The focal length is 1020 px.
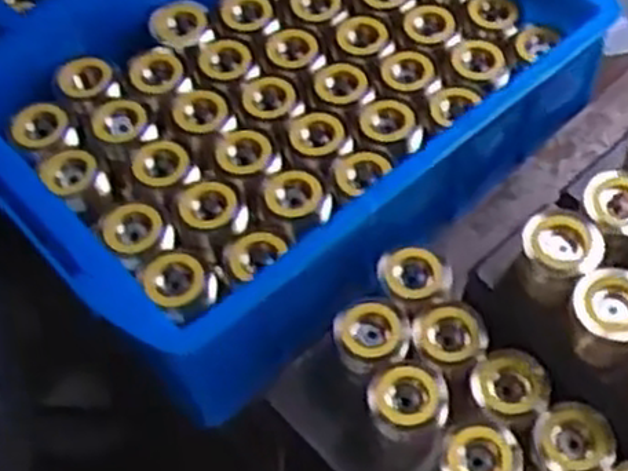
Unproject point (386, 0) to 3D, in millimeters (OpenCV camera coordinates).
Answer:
(47, -152, 653)

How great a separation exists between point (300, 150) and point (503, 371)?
0.566 ft

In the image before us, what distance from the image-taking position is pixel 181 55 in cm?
62.5

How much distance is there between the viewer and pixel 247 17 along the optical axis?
25.33 inches

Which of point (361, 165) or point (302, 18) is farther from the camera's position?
point (302, 18)

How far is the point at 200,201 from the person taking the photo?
569mm

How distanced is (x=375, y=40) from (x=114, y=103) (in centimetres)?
16.3

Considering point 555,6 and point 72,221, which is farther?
point 555,6

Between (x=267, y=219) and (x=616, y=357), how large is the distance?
0.202m

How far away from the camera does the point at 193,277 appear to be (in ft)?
1.777

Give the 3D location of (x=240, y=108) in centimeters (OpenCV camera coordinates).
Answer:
(-4.4, -7.6, 60.9)

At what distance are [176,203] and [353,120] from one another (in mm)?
116

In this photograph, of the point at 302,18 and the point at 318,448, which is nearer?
the point at 318,448

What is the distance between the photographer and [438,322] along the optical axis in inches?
21.49

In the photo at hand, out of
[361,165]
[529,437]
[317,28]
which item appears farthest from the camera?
[317,28]

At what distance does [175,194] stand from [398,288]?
0.437 ft

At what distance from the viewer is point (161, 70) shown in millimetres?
621

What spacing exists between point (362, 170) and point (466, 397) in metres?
0.140

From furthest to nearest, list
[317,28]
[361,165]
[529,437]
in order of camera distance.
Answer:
[317,28], [361,165], [529,437]

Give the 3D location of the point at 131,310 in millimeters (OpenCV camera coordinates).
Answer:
(-87, 36, 498)

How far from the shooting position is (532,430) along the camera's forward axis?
513 millimetres

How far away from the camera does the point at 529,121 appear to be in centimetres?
65.9

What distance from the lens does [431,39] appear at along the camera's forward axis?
630mm
